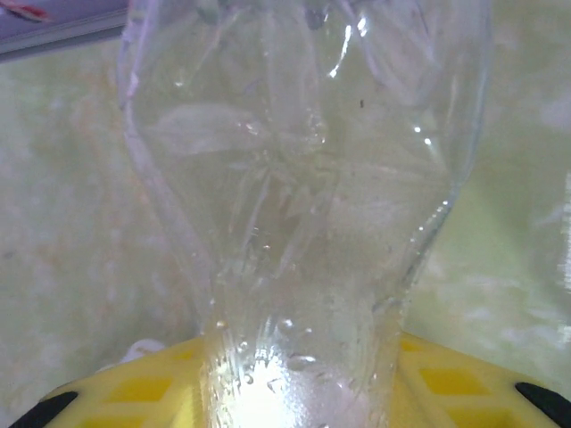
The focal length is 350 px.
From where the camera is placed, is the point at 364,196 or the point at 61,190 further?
the point at 61,190

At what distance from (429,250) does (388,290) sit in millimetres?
33

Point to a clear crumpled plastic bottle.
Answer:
(303, 178)

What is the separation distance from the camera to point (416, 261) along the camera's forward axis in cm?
20.0

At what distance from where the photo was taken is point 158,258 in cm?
27.2

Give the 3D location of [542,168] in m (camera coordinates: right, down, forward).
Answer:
(0.129, -0.023, 0.174)

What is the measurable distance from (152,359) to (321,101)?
179mm

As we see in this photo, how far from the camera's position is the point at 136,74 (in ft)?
0.866

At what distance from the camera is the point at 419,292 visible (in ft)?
0.657

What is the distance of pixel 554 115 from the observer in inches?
6.71

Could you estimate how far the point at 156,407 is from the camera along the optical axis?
61 mm

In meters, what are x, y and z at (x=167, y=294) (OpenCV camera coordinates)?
(-0.094, 0.063, 0.271)

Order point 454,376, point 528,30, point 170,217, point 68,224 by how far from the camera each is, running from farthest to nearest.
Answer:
point 68,224
point 170,217
point 528,30
point 454,376

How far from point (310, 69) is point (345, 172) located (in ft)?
0.228

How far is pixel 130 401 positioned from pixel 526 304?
0.194m

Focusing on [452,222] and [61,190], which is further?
[61,190]

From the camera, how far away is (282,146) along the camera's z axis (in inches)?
8.66

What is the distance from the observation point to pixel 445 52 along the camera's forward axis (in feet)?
0.618
